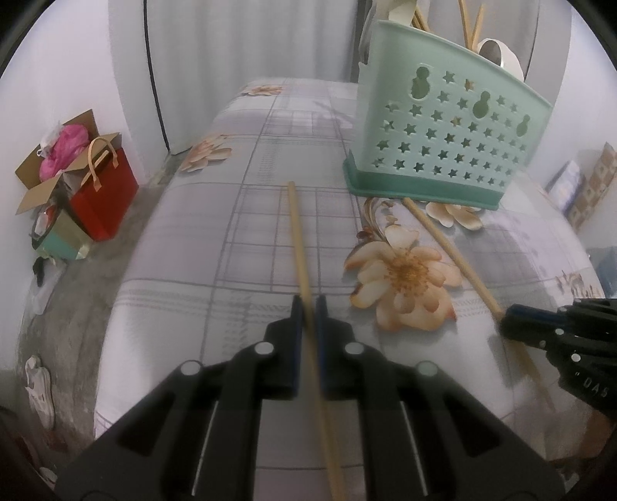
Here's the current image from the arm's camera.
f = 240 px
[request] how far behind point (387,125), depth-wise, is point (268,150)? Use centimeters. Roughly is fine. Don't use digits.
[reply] Nine centimetres
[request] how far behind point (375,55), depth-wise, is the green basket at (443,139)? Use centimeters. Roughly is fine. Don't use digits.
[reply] Four centimetres
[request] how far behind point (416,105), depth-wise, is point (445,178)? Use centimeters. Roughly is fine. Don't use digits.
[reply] Five centimetres
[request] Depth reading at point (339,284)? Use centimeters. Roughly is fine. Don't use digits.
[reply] Fourteen centimetres
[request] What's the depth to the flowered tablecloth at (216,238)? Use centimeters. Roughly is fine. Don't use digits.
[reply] Sixteen centimetres
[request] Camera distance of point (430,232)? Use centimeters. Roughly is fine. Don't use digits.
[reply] Seventeen centimetres
